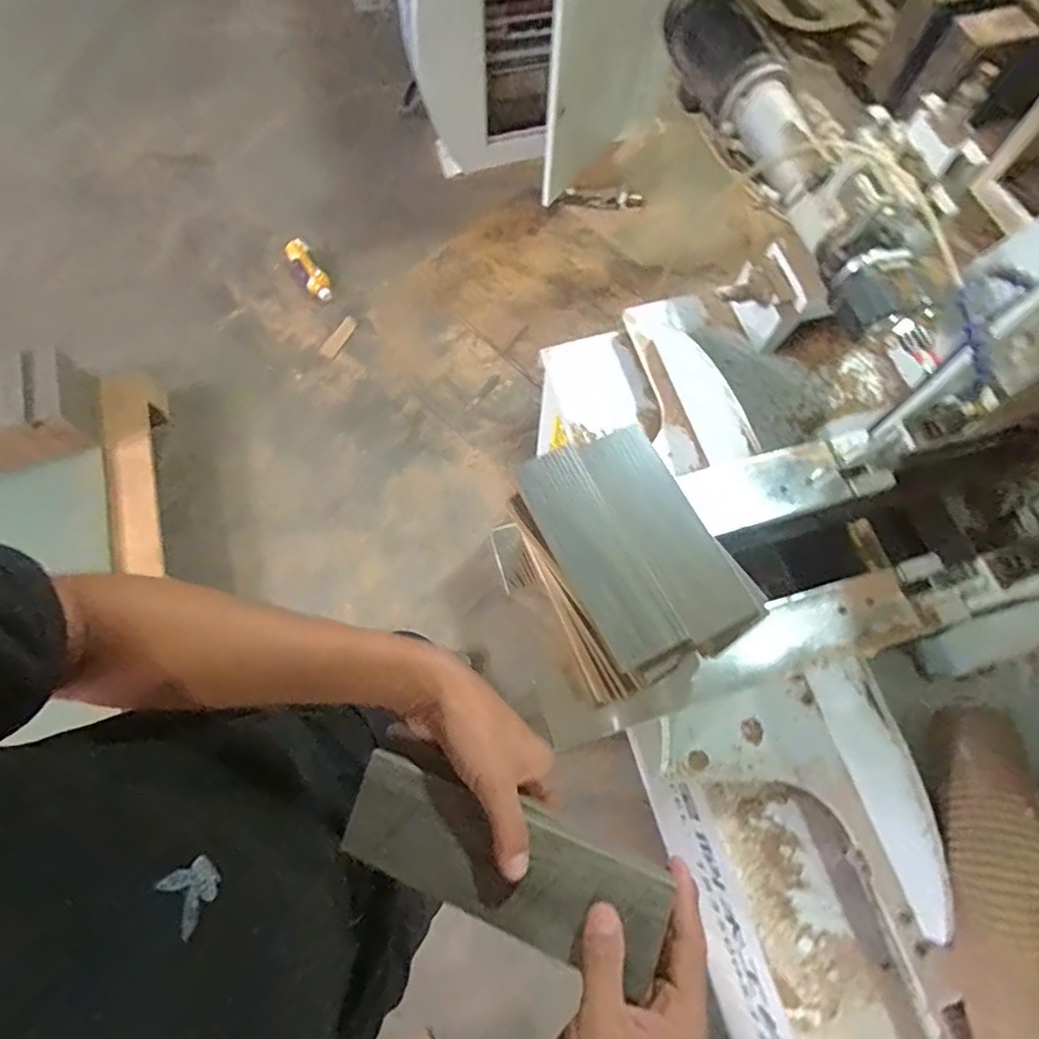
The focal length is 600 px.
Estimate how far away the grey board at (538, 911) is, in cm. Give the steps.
Edge pixels: (359, 789), (665, 947)
Actual size ≈ 21.2 cm
Apparent size = √((665 − 359)² + (947 − 789)²) = 344 px
Depth = focal length × actual size ÷ apparent size = 600 × 21.2 ÷ 344 = 37.0 cm
